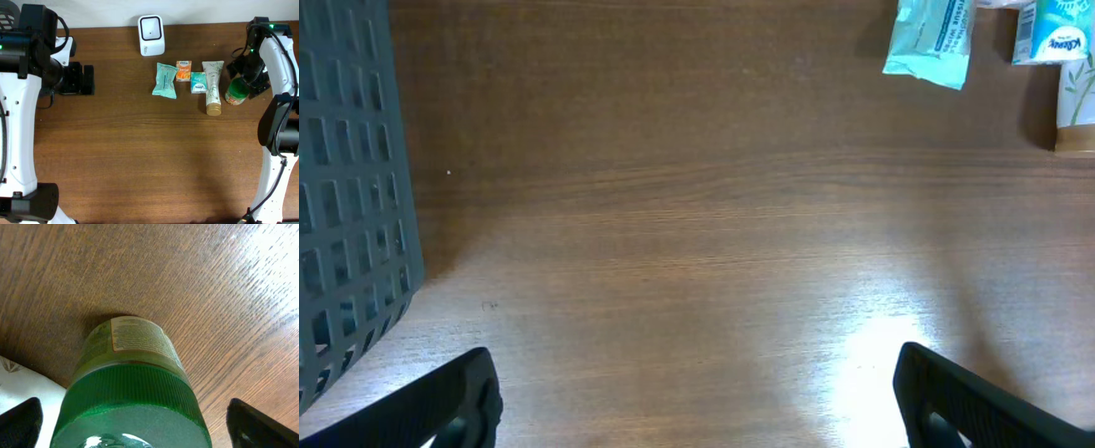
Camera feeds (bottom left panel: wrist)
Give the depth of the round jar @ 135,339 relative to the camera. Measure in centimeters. Somewhere near 10.8 cm.
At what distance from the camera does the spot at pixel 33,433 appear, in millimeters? 85 mm, roughly.
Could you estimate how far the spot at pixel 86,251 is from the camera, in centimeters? Depth: 12.0 cm.
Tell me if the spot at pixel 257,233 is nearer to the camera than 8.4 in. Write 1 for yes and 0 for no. 1
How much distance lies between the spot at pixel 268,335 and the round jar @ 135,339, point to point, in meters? Somewhere around 0.112 m.
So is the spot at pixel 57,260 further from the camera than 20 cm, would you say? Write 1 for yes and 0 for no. 0
